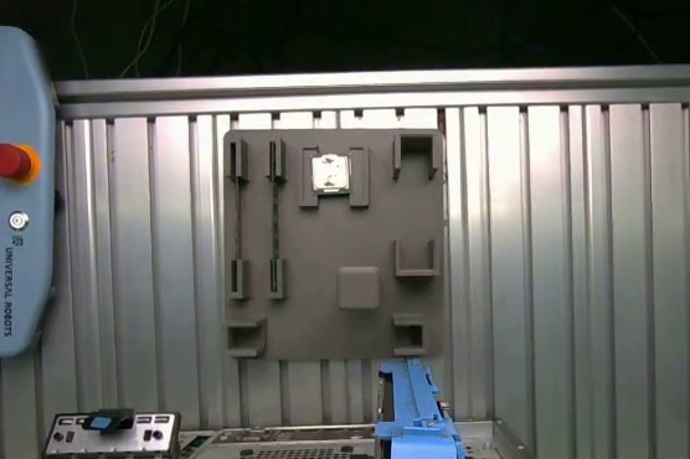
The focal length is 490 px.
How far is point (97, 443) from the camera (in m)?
0.34
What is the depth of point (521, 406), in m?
0.48
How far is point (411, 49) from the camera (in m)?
1.31
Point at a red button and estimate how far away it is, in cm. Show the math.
Pixel: (11, 163)
Edges: (11, 144), (11, 179)
Span in the image = 179 - 144 = 35 px
Real span ≈ 3.0 cm
Depth = focal length × real span / span in the image = 490 × 3.0 / 35 = 42.0 cm
